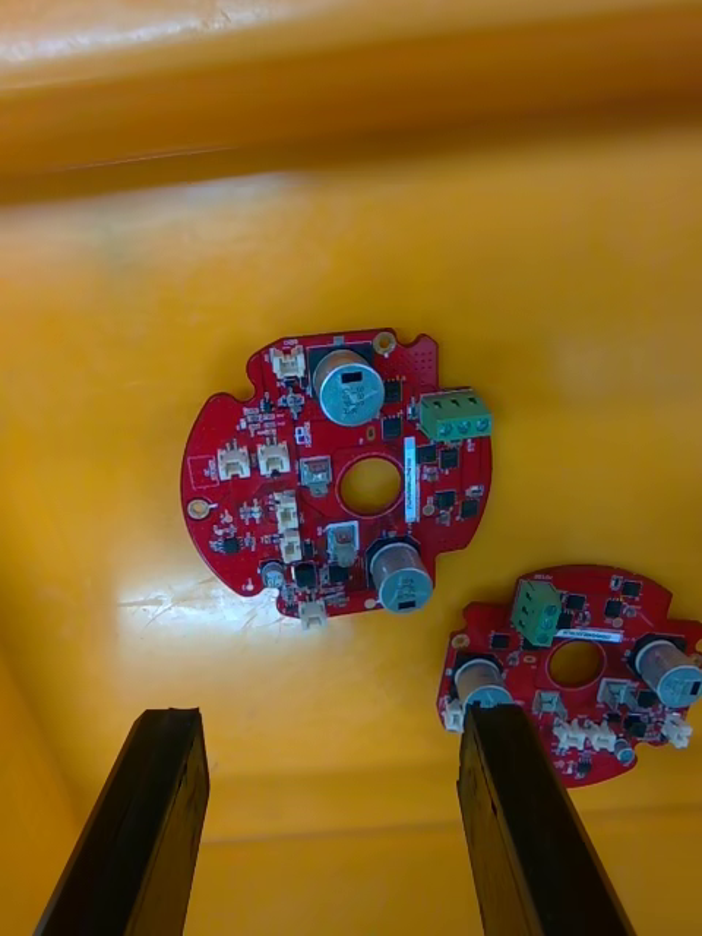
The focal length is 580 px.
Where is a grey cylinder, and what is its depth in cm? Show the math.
Position in the image: (401, 579)
Edge pixels: (387, 546), (413, 610)
Apparent size = sqrt((413 - 387)**2 + (610 - 546)**2) = 69 px
True size ~ 2.0 cm
Distance = focal length * true size / apparent size = 580 * 2.0 / 69 = 16.8 cm
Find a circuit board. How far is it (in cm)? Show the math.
Position in the image: (266, 489)
Edge pixels: (182, 492), (491, 463)
Apparent size = sqrt((491 - 182)**2 + (492 - 463)**2) = 310 px
True size ~ 9.0 cm
Distance = focal length * true size / apparent size = 580 * 9.0 / 310 = 16.8 cm
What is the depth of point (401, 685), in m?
0.211
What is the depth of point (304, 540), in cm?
17.1
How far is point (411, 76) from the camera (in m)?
0.132
